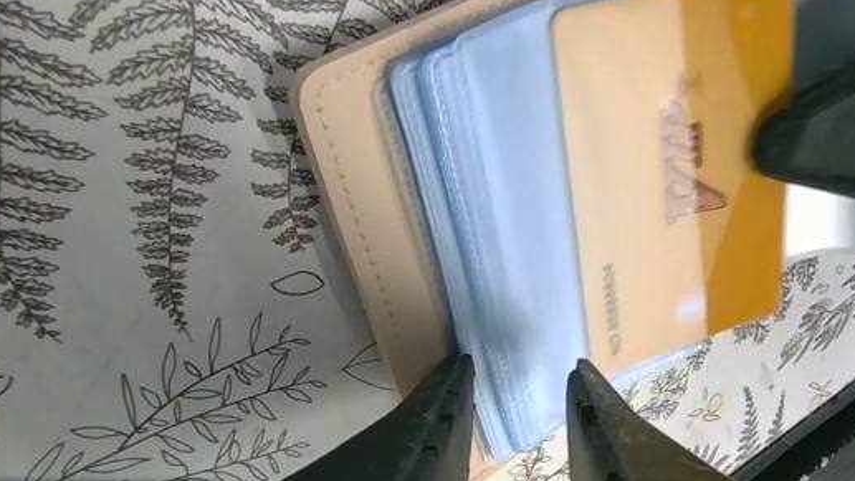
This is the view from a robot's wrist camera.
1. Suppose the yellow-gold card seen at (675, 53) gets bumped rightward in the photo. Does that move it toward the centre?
no
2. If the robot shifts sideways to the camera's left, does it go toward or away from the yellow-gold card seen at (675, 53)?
away from
